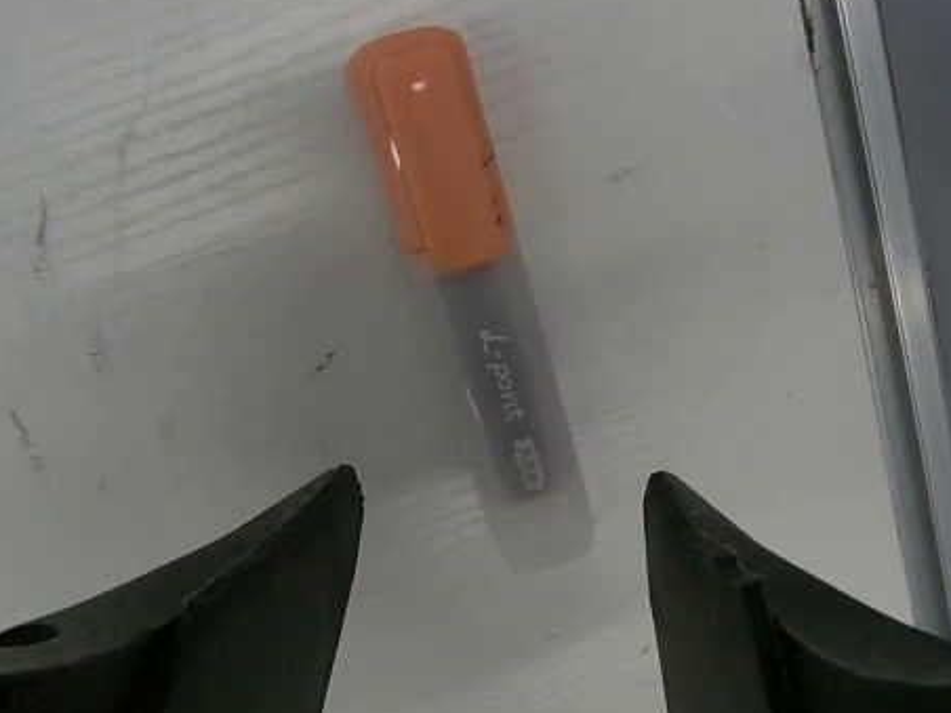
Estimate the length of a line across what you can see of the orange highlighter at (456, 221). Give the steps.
True size ~ 12.4 cm
Opposite edges: (398, 35), (563, 558)
Apparent size = sqrt((563 - 398)**2 + (558 - 35)**2) = 548 px
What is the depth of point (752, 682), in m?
0.080
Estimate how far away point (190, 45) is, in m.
0.158
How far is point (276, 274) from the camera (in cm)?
17.3
